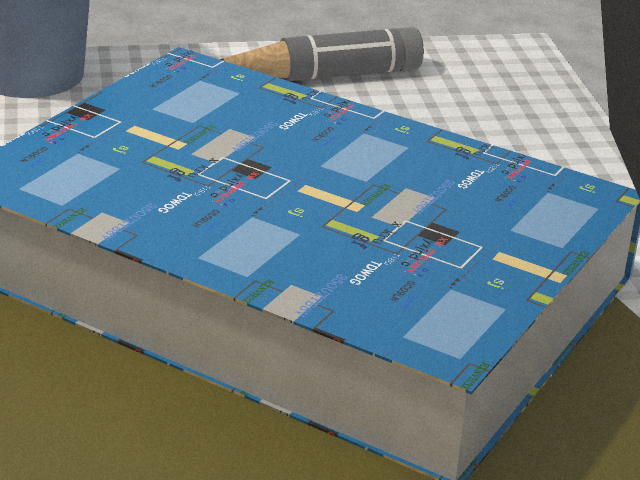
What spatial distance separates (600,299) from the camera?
0.49 metres

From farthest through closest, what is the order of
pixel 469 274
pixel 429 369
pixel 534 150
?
pixel 534 150
pixel 469 274
pixel 429 369

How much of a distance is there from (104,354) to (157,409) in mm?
33

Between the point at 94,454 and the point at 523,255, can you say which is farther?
the point at 523,255

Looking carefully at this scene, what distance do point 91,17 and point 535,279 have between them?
2.47 m

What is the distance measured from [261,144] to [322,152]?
0.02 metres

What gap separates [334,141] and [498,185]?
0.202 ft

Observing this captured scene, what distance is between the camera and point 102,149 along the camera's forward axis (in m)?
0.50

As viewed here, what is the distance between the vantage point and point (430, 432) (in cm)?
41.2

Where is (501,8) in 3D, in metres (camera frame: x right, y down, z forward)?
(0.368, -0.470, 2.952)

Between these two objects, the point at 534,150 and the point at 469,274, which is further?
the point at 534,150

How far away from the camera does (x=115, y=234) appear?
45.5 cm

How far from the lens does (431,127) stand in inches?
20.73

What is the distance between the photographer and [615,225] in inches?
18.64

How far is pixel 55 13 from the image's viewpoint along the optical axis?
1.939ft

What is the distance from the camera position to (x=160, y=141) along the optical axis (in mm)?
508

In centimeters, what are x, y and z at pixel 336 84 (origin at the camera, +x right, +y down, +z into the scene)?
(0.7, -6.8, 63.5)
